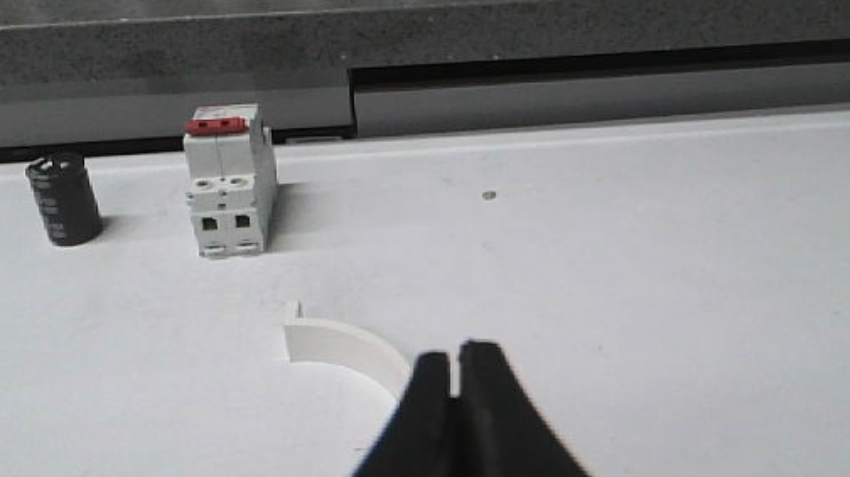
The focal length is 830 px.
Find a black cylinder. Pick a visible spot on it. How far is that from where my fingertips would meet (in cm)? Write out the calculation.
Where the fingertips would meet: at (471, 412), depth ≈ 11.7 cm
Black cylinder: at (56, 177), depth ≈ 46.0 cm
Forward = object depth - fingertip depth = 46.0 - 11.7 = 34.3 cm
Right of the fingertips ≈ -21.9 cm
Down from the fingertips ≈ -3.6 cm
Total distance = sqrt(forward^2 + right^2 + down^2) = sqrt(34.3^2 + (-21.9)^2 + (-3.6)^2) = 40.9 cm
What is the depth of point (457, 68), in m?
0.578
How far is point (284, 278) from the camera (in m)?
0.441
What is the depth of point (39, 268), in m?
0.459
